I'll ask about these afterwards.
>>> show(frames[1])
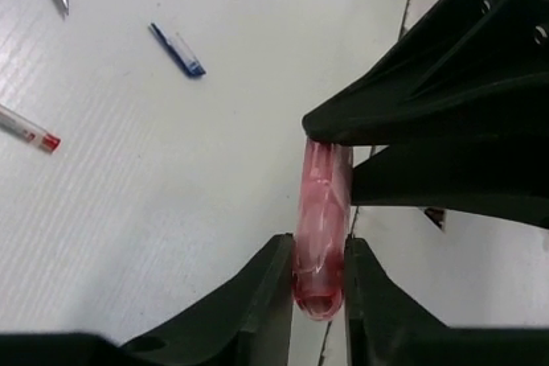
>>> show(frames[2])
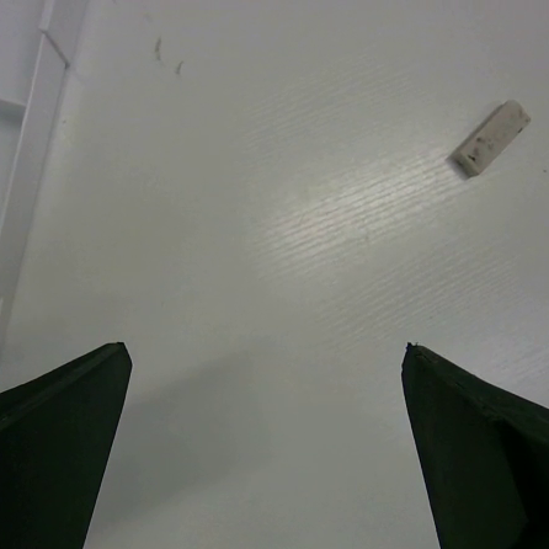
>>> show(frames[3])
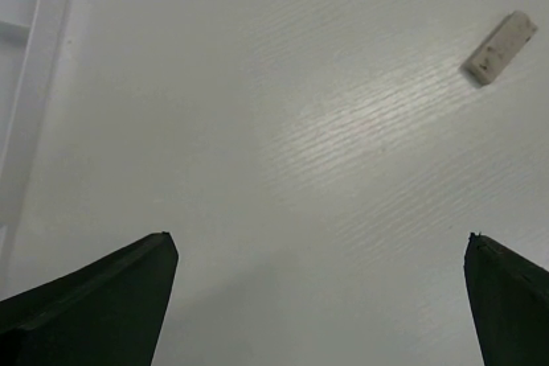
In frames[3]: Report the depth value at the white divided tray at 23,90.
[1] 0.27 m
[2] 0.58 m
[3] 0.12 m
[1] 0.27 m
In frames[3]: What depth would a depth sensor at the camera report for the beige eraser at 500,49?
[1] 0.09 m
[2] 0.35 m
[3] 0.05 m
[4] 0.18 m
[2] 0.35 m
